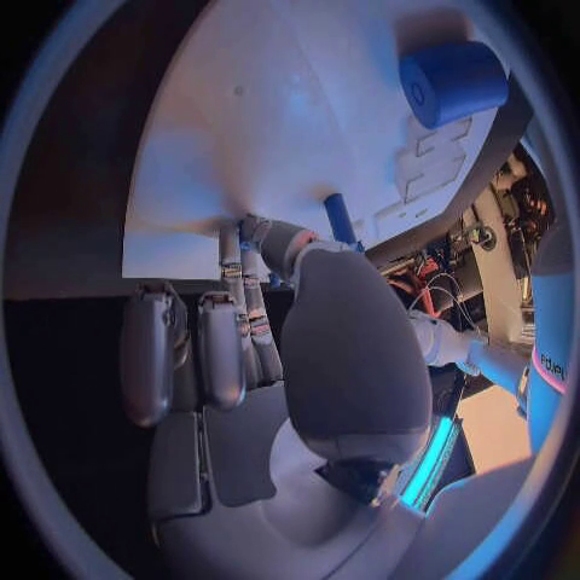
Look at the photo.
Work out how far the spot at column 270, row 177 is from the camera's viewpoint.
Estimated at 10.0 centimeters.
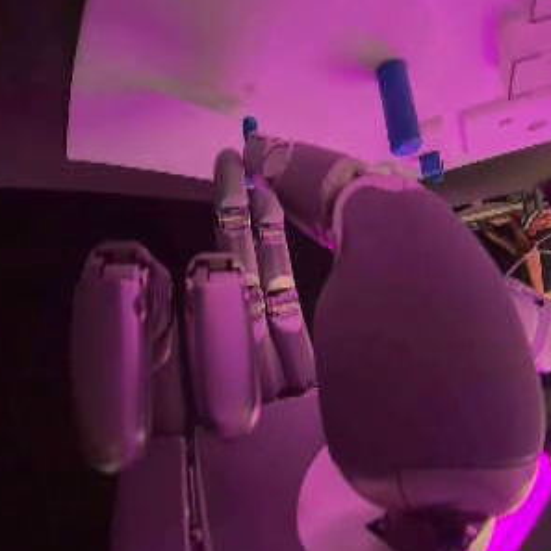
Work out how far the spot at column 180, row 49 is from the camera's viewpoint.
Estimated at 9.3 centimeters.
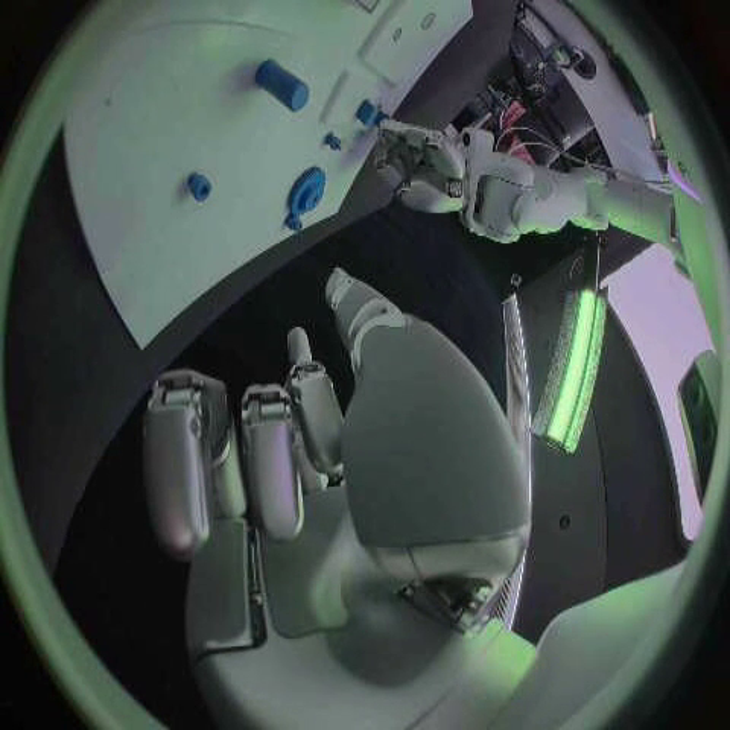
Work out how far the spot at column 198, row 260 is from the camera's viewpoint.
Estimated at 16.0 centimeters.
